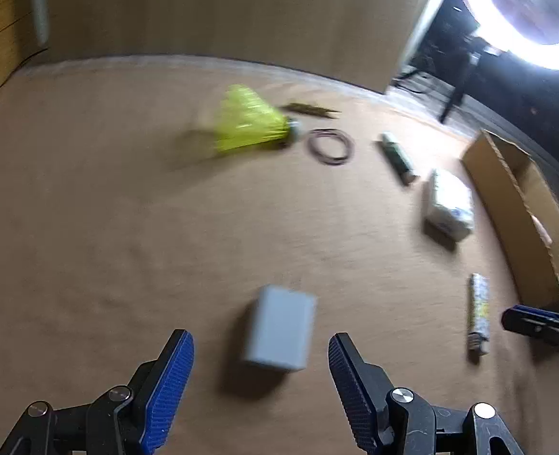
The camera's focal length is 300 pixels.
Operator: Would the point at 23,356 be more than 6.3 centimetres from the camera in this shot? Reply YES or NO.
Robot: YES.
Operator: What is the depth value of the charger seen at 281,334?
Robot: Around 16.1 centimetres.
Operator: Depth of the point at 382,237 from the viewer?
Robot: Around 25.1 centimetres.
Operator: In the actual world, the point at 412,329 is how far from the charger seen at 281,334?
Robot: Around 11.8 centimetres.
